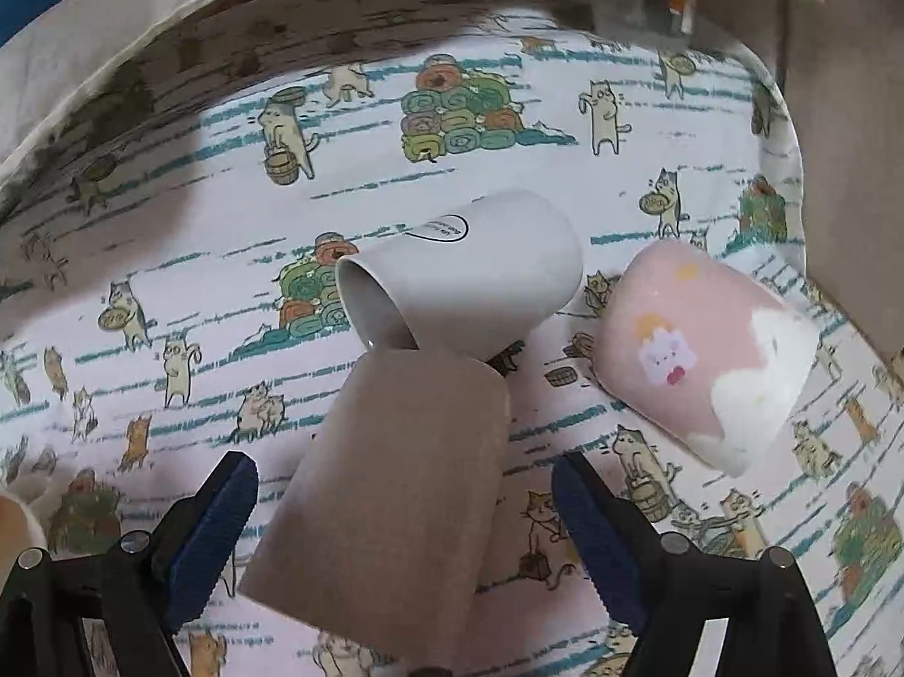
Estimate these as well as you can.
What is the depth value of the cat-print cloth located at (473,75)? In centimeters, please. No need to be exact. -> approx. 20 centimeters
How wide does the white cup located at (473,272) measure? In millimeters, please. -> approx. 71 millimeters
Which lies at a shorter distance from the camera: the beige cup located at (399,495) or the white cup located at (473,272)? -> the beige cup
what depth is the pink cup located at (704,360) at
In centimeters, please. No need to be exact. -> approx. 13 centimeters
